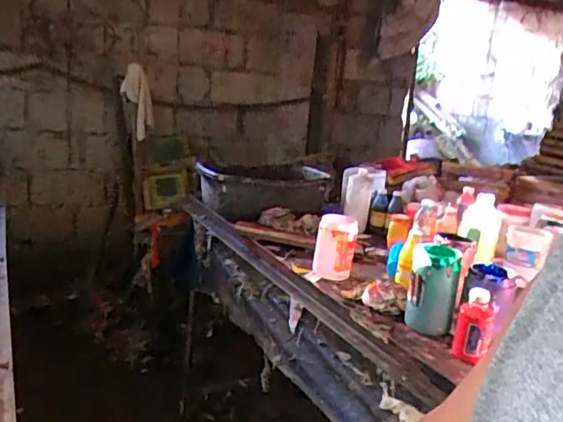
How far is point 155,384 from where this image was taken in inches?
80.52

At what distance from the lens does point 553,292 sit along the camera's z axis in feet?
1.008

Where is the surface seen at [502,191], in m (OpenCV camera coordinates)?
(0.786, -0.070, 1.869)

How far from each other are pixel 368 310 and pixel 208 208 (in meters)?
0.766

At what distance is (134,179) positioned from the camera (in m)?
2.437

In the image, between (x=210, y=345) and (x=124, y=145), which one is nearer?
(x=210, y=345)

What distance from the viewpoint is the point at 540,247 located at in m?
1.408

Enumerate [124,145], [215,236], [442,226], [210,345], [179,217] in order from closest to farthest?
[442,226], [215,236], [210,345], [179,217], [124,145]

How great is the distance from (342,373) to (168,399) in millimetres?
1206

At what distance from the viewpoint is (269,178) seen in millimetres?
1721

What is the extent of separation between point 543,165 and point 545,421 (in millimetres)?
2127

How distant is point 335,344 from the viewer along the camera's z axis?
1099 millimetres

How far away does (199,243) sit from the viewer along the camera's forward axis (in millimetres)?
1760

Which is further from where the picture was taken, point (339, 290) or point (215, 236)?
point (215, 236)

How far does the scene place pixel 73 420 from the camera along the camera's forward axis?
2001 mm

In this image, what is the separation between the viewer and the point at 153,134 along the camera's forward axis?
2817 mm

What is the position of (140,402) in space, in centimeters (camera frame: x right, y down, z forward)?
(-54.8, 74.4, 204.0)

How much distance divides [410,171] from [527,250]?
62.3 cm

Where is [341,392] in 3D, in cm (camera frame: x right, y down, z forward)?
(12.3, 37.4, 108.1)

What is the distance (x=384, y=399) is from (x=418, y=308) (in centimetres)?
19.0

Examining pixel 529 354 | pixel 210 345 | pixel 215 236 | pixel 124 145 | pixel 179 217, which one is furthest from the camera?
pixel 124 145

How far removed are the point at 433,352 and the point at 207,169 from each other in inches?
40.63

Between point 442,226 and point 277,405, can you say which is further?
point 277,405
